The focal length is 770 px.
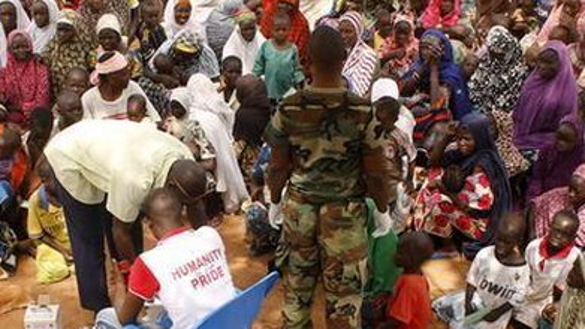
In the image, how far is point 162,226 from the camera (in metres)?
3.86

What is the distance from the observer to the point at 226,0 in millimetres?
8322

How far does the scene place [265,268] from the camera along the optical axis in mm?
5983

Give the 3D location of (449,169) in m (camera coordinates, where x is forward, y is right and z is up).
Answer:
(5.99, 1.19, -0.04)

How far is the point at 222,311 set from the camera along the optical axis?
3.63 meters

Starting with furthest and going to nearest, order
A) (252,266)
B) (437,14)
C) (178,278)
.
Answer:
1. (437,14)
2. (252,266)
3. (178,278)

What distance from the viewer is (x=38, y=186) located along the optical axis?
609 centimetres

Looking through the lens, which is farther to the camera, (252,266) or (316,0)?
(316,0)

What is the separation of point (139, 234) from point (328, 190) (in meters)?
1.43

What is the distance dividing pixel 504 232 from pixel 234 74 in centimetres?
306

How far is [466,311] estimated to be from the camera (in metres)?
5.30

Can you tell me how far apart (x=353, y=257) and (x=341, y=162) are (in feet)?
1.91

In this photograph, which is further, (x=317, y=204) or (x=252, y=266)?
(x=252, y=266)

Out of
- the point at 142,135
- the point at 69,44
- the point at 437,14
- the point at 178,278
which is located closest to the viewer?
the point at 178,278

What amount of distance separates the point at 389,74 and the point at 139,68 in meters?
2.37

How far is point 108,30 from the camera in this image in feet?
22.0

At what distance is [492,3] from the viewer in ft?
30.7

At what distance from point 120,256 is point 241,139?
224 cm

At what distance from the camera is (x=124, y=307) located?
12.5 ft

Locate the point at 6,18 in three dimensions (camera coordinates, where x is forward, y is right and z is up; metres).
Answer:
(7.68, -2.91, 1.49)

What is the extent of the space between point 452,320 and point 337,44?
2.38 metres

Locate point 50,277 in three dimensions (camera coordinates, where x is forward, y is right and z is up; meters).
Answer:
(5.72, -1.85, -0.86)

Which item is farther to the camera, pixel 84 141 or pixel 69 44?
pixel 69 44
